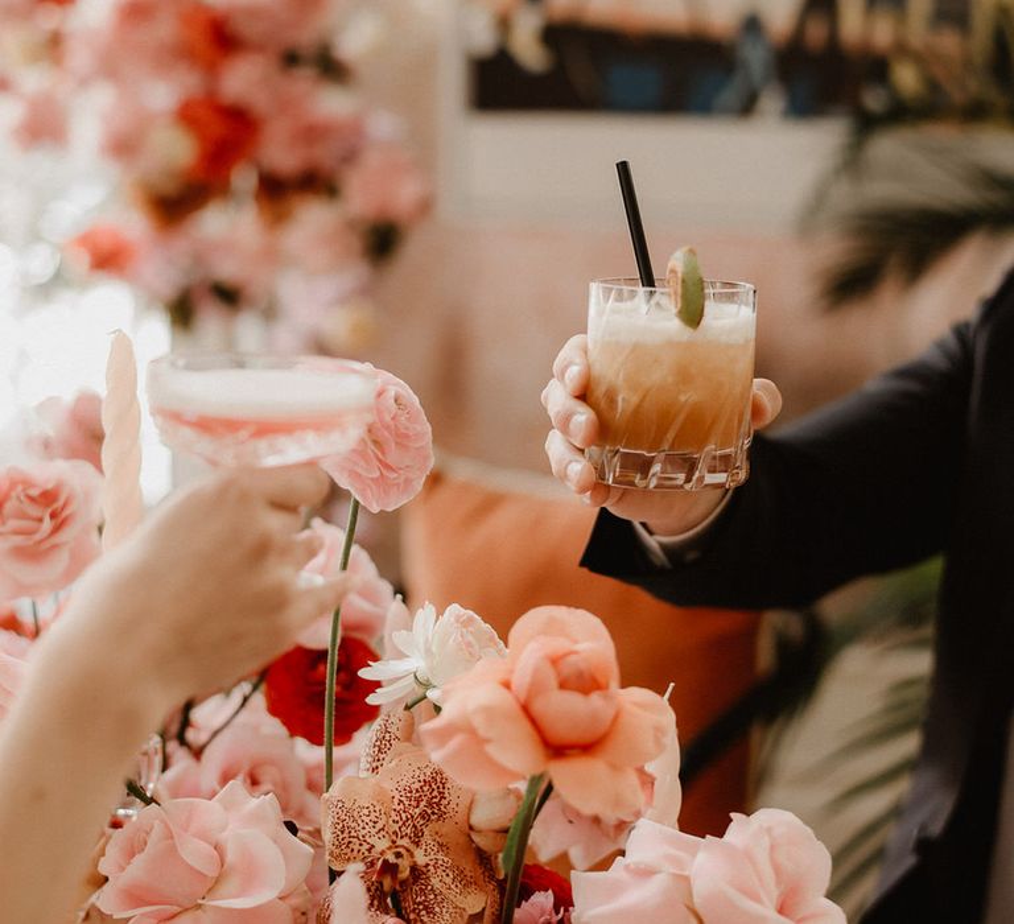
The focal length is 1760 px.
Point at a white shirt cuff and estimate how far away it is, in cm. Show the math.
Position in the image: (679, 540)
Edges: (646, 552), (732, 495)
Apparent size = √((732 − 646)² + (552 − 495)²) = 103 px
Real size ≈ 6.4 cm
Depth = focal length × real size / apparent size = 1760 × 6.4 / 103 = 109.4 cm
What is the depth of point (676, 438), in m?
0.889
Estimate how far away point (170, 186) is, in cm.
163.2
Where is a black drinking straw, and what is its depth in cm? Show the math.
Position in the image: (635, 223)
Edges: (621, 161), (648, 287)
Apparent size = √((648 − 621)² + (287 − 161)²) = 129 px
Real size ≈ 6.6 cm
Depth = focal length × real size / apparent size = 1760 × 6.6 / 129 = 90.0 cm
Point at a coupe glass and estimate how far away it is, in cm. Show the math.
Position in the image: (259, 405)
Edges: (148, 403), (372, 411)
Apparent size = √((372 − 148)² + (411 − 403)²) = 224 px
Real size ≈ 8.1 cm
Depth = focal length × real size / apparent size = 1760 × 8.1 / 224 = 63.6 cm
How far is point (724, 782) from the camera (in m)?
1.489
